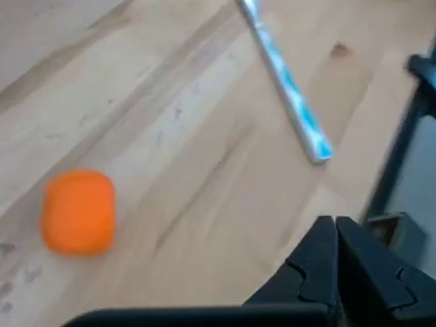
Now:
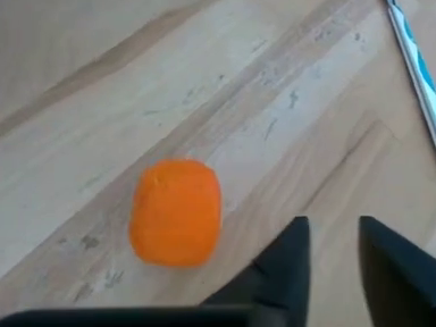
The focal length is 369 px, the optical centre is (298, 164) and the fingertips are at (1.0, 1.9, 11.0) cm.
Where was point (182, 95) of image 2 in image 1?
[77, 119]
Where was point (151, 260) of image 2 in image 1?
[63, 256]
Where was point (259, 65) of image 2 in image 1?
[144, 87]
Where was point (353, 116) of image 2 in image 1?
[230, 121]
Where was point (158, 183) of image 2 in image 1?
[59, 190]
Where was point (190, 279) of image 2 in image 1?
[99, 266]
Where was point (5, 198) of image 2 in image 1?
out of view
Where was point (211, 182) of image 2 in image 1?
[109, 187]
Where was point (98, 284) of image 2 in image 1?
[18, 281]
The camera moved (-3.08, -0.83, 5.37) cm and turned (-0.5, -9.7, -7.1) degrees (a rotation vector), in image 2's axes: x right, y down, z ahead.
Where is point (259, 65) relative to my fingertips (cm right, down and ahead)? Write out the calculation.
In image 1: (144, 87)
Lens distortion: small
With the camera's turn undone = (144, 87) rotated by (0.5, 9.7, 7.1) degrees = (223, 74)
Shift in x = 223 - 259 = -36 px
Pixels from centre = 223 - 298 = -75 px
Depth = (focal length · move right - pixels from centre · move ahead) / shift = (369 · (-3.08) - (-75) · 5.37) / (-36) = (-1136.52 - (-402.75)) / (-36) = -733.77 / (-36) = 20.4 cm
Right of the camera = (x - centre x) · depth / focal length = (259 - 298) · 20.4 / 369 = -2.2 cm
Down from the camera = (y - centre y) · depth / focal length = (65 - 164) · 20.4 / 369 = -5.5 cm
From the fingertips = (right, down, depth) - fingertips = (-2.2, -5.5, 20.4) - (1.0, 1.9, 11.0) = (-3.2, -7.4, 9.4) cm
Between the fingers? no
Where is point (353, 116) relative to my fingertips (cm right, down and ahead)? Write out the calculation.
In image 1: (230, 121)
Lens distortion: small
With the camera's turn undone = (230, 121) rotated by (0.5, 9.7, 7.1) degrees = (299, 114)
Shift in x = 299 - 353 = -54 px
Pixels from centre = 299 - 298 = 1 px
Depth = (focal length · move right - pixels from centre · move ahead) / shift = (369 · (-3.08) - 1 · 5.37) / (-54) = (-1136.52 - 5.37) / (-54) = -1141.89 / (-54) = 21.1 cm
Right of the camera = (x - centre x) · depth / focal length = (353 - 298) · 21.1 / 369 = 3.1 cm
Down from the camera = (y - centre y) · depth / focal length = (116 - 164) · 21.1 / 369 = -2.7 cm
From the fingertips = (right, down, depth) - fingertips = (3.1, -2.7, 21.1) - (1.0, 1.9, 11.0) = (2.1, -4.6, 10.1) cm
Between the fingers? no
